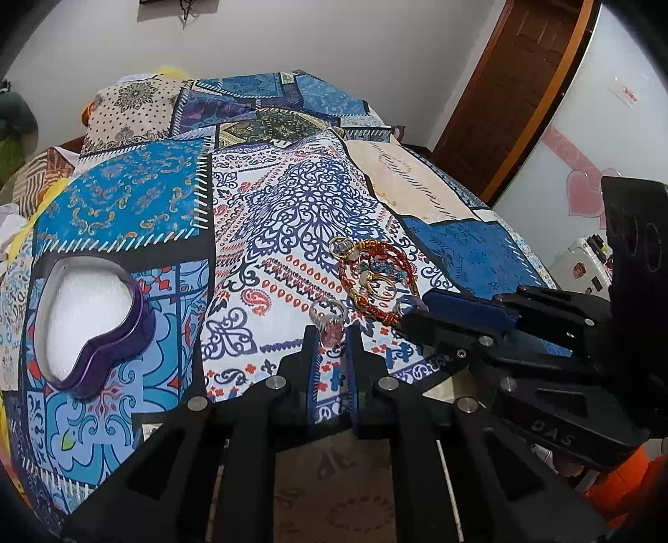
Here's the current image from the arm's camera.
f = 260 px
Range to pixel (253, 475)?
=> ~4.2cm.
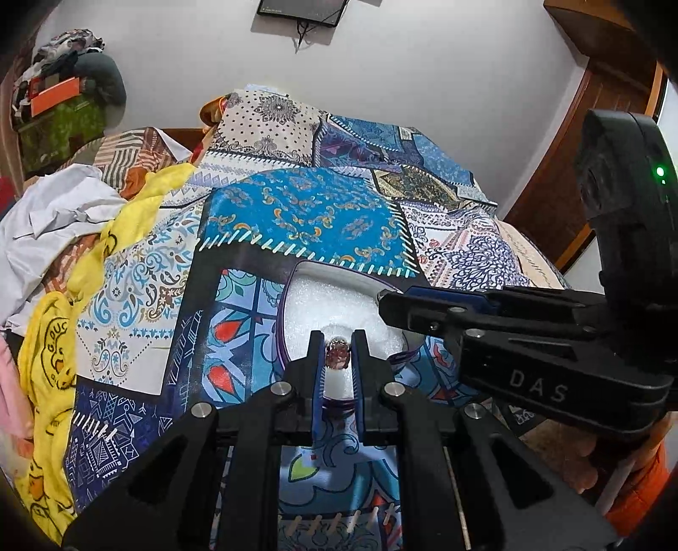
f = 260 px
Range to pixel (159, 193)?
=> ~31.0cm.
